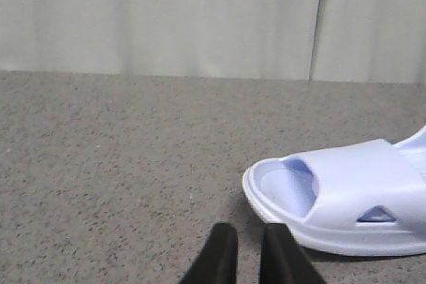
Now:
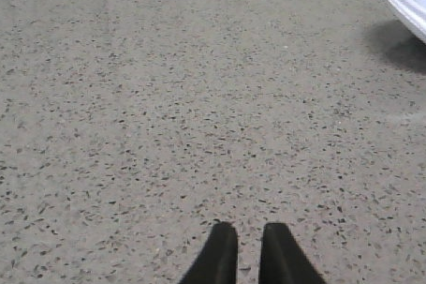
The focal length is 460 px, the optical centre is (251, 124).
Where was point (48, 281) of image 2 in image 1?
out of view
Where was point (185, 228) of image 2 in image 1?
out of view
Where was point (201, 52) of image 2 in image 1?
[62, 256]
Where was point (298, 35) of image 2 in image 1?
[167, 215]
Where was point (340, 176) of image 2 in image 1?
out of view
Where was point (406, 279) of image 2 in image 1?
out of view
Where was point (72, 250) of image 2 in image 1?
out of view
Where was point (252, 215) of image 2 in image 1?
out of view
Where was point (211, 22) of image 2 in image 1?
[77, 206]
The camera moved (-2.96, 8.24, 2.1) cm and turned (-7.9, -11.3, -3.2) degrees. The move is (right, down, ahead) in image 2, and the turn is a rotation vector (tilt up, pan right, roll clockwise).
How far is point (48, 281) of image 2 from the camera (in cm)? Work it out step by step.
Same point in image 1: out of view, so can't triangulate
Depth ~ 15.5 cm
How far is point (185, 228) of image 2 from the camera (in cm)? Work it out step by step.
Same point in image 1: out of view, so can't triangulate
Depth ~ 17.8 cm
